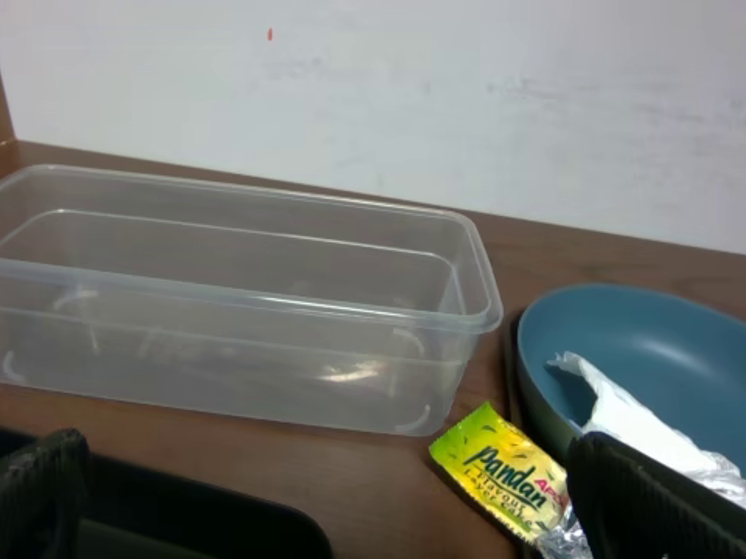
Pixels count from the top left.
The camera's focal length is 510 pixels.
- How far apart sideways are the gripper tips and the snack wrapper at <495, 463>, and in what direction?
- 8.6 cm right
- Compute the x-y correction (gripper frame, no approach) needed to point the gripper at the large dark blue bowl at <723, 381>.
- 27.5 cm right, 14.7 cm down
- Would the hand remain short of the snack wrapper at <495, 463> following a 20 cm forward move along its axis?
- No
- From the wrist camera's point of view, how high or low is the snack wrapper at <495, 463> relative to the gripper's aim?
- 13.4 cm down
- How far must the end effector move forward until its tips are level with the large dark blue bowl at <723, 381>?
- 21.5 cm
